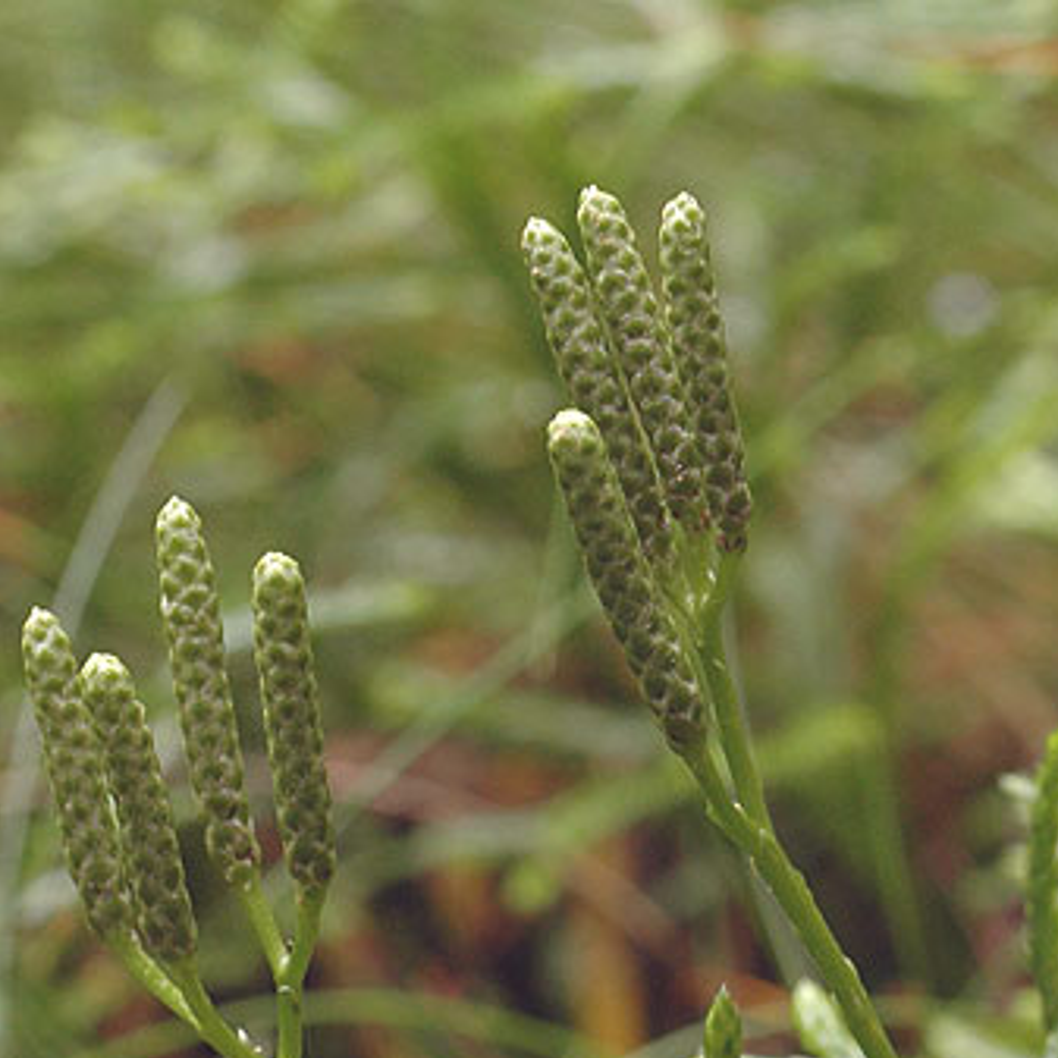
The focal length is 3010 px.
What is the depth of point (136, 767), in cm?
17.1
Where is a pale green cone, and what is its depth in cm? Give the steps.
Pixel: (205, 689)
Endpoints: (174, 497), (237, 880)
Apparent size = √((237 - 174)² + (880 - 497)²) = 388 px
Physical size ≈ 2.2 cm
Distance from the camera = focal length × physical size / apparent size = 3010 × 2.2 / 388 = 17.1 cm
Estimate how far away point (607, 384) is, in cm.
16.6
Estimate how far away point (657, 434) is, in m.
0.17
